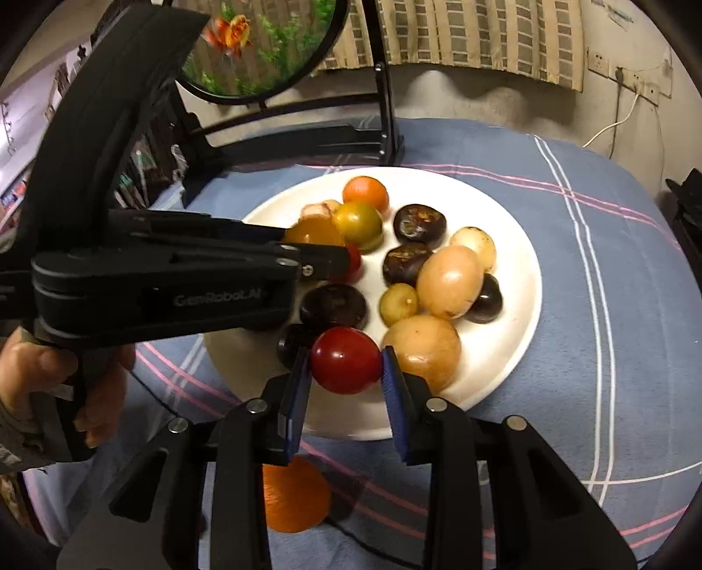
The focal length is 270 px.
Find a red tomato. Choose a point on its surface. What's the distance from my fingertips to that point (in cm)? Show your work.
Where the fingertips would meet: pixel (350, 360), depth ~ 12.9 cm
Red tomato: pixel (347, 361), depth ~ 10.5 cm
Ahead = object depth - fingertip depth = 10.5 - 12.9 = -2.4 cm
Right of the fingertips ~ -0.1 cm
Down from the fingertips ~ -0.7 cm
Straight-line distance = sqrt(ahead**2 + right**2 + down**2) = sqrt((-2.4)**2 + (-0.1)**2 + (-0.7)**2) = 2.5 cm
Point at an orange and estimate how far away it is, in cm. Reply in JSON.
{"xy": [296, 491], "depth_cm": 9.4}
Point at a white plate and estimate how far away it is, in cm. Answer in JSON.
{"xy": [242, 355], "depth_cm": 16.7}
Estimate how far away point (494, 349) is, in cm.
13.4
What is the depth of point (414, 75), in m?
0.671
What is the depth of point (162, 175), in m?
1.169
